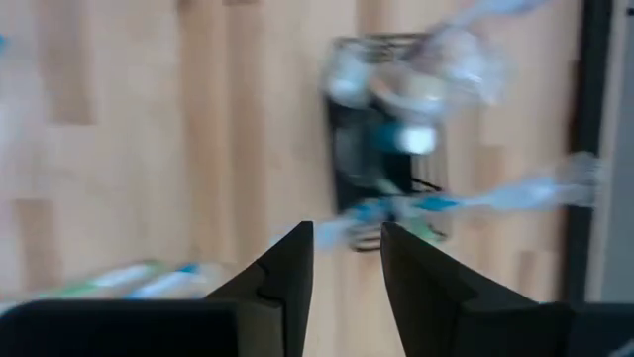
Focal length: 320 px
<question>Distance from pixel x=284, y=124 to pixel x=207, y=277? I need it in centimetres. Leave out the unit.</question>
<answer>18.2</answer>
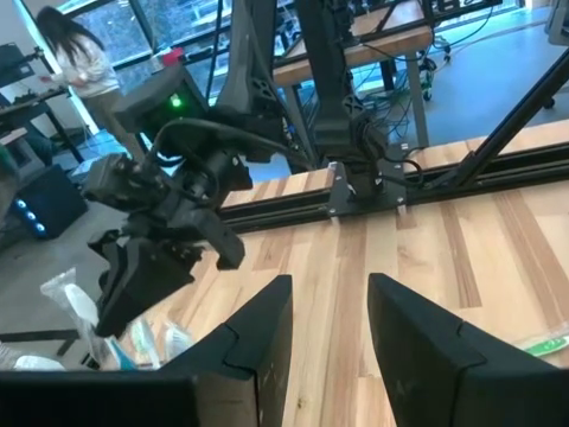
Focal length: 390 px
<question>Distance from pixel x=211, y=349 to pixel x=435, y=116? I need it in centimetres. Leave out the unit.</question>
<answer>300.1</answer>
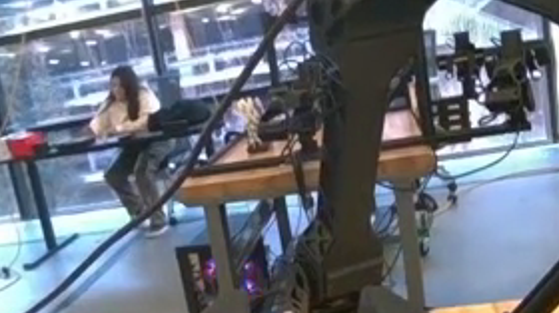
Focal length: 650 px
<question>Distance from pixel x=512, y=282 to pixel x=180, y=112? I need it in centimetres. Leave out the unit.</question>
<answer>236.6</answer>
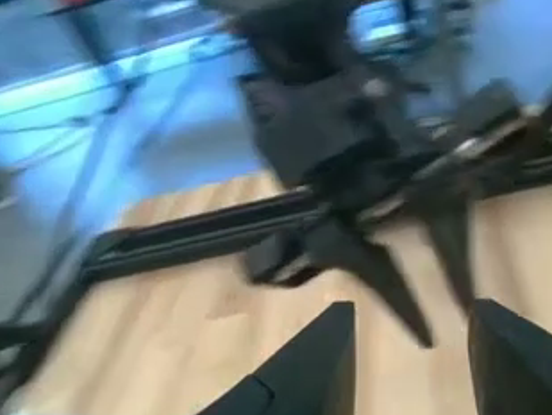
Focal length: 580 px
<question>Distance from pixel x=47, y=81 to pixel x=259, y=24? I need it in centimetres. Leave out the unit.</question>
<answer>522.1</answer>
